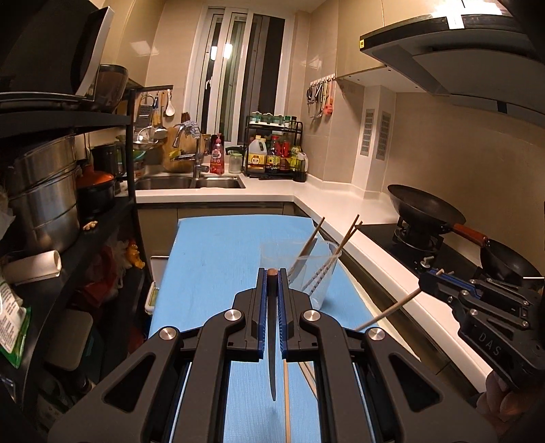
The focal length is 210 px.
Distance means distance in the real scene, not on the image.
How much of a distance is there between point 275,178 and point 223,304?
1090mm

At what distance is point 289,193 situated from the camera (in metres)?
1.087

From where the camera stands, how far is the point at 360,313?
424 mm

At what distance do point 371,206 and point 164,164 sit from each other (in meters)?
1.344

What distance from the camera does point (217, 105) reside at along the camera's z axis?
136.9 cm

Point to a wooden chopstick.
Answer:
[271, 344]

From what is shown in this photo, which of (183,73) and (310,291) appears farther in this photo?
(183,73)

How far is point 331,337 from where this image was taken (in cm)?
6.4

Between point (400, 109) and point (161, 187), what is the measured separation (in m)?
1.579

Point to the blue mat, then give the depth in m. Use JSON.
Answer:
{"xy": [211, 258], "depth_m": 0.573}

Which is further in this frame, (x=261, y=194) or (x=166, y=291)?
(x=261, y=194)

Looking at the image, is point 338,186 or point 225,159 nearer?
point 338,186

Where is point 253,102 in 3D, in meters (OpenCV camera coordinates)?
(-0.152, -0.914, 1.418)

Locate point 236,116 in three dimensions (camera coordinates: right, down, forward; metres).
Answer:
(-0.276, -0.792, 1.428)

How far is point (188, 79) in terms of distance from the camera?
45.25 inches

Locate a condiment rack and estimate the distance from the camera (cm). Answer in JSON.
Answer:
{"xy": [276, 153], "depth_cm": 138.5}

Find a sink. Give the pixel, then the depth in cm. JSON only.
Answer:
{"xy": [189, 182], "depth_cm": 127.7}

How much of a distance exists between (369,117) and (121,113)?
1653 millimetres

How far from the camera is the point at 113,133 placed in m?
1.076

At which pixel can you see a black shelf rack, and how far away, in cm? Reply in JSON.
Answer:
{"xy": [108, 226], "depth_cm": 56.1}

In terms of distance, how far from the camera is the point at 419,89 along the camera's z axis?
73.2 centimetres

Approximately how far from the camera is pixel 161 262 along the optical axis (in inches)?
38.90
